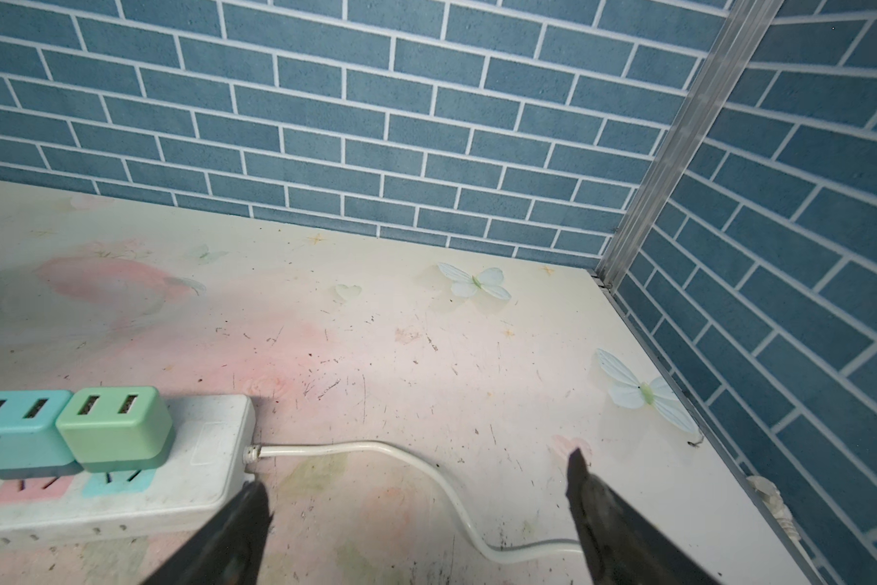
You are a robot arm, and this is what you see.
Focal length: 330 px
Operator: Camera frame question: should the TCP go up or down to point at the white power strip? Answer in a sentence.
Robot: For the fingers to point right at the white power strip, the wrist-cam view says move down.
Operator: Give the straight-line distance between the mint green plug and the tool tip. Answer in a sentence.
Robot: The separation between the fingertips and the mint green plug measures 181 mm.
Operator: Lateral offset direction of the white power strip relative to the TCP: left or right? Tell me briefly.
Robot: The white power strip lies to the gripper's left.
